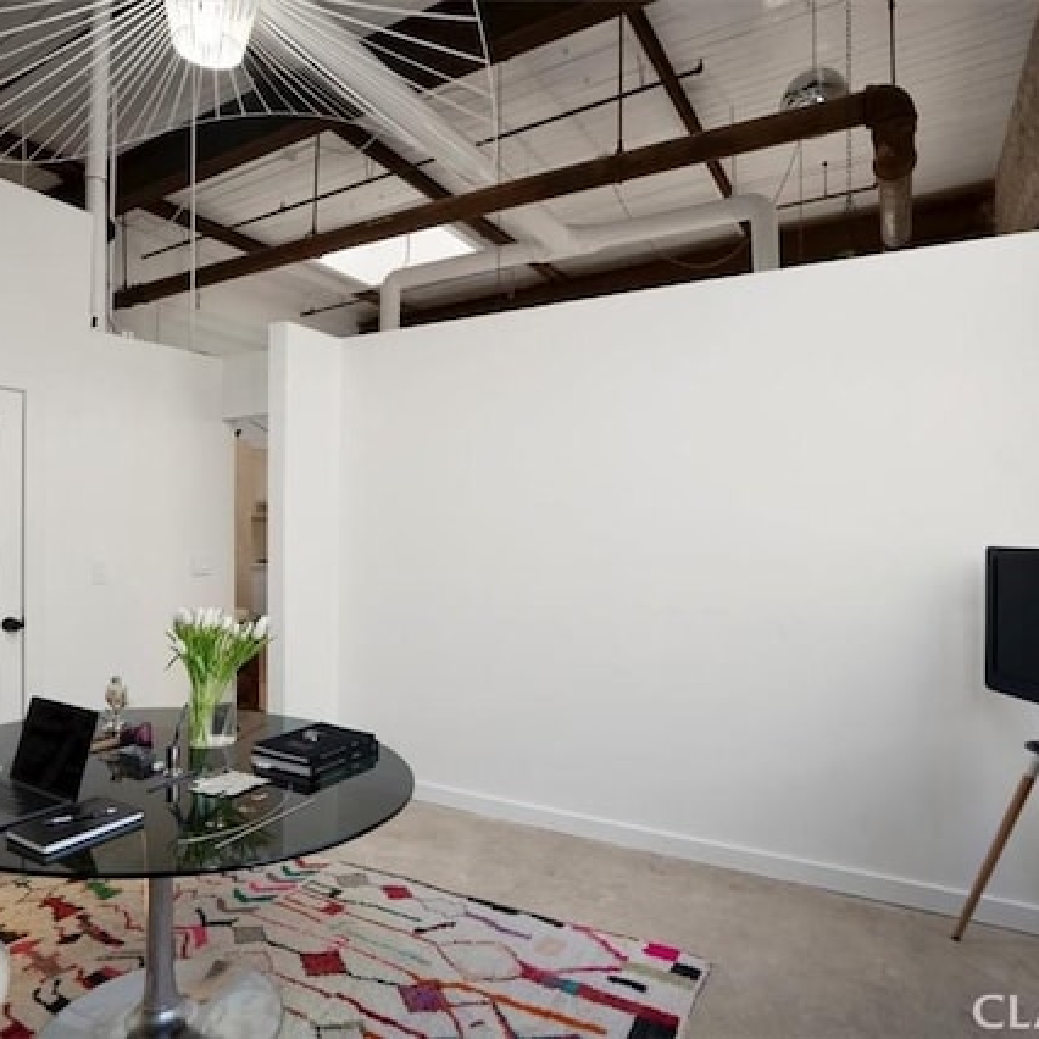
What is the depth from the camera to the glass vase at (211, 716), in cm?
225.4
